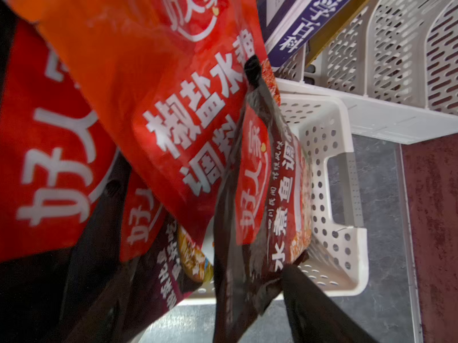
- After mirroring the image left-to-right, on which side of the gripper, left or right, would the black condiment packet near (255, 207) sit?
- Left.
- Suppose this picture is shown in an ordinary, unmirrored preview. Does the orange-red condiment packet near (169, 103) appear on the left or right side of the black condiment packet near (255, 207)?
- Left.
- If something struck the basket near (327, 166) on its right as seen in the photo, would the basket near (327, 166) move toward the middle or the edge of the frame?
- The middle.
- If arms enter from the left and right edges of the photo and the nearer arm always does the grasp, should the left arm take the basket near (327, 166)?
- No.
